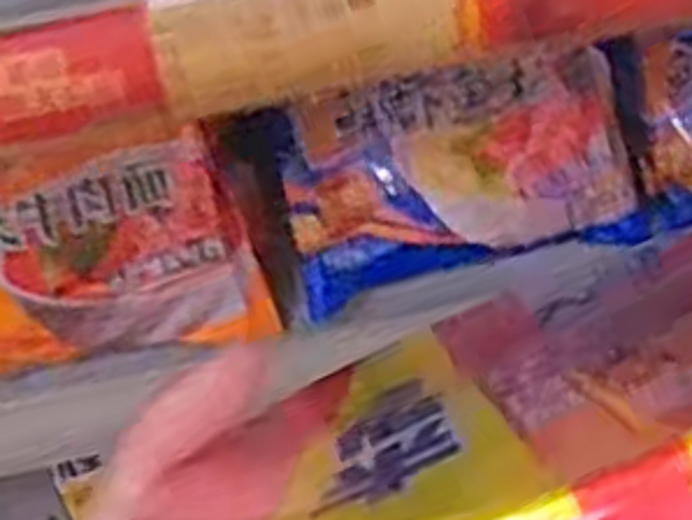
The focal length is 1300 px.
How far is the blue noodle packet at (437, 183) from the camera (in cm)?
56.6
